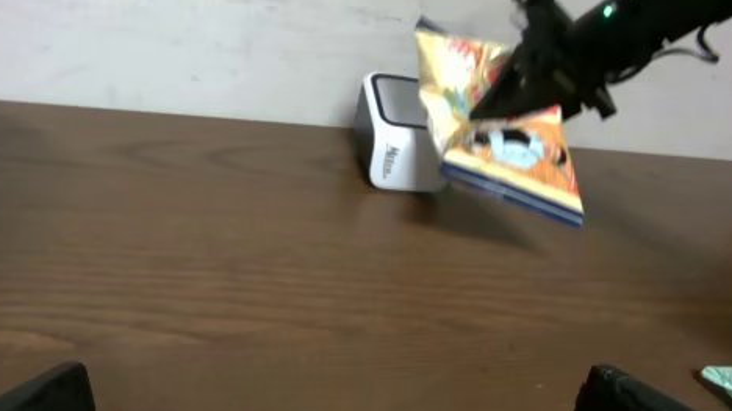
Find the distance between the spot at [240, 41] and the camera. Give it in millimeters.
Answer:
About 551 millimeters.
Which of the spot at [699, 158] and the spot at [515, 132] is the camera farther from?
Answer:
The spot at [699, 158], I'd say.
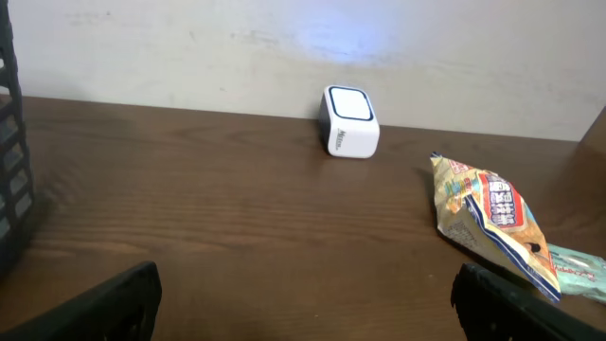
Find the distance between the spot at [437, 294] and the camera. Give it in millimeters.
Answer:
About 318 millimeters.
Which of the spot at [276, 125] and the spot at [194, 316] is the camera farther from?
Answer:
The spot at [276, 125], I'd say.
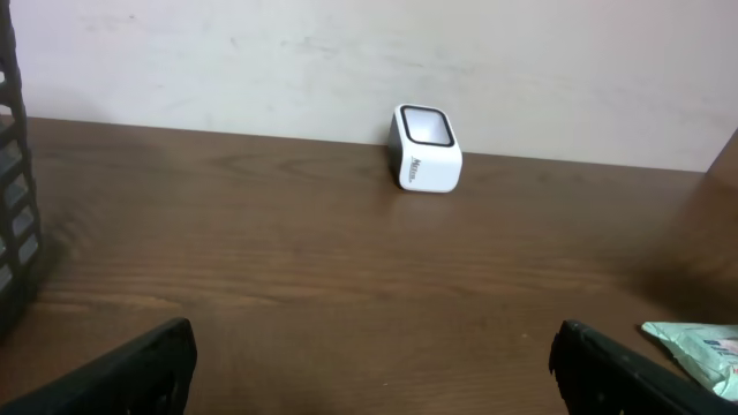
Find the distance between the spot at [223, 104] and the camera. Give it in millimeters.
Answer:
About 547 millimeters.
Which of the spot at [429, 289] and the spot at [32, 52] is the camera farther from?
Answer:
The spot at [32, 52], I'd say.
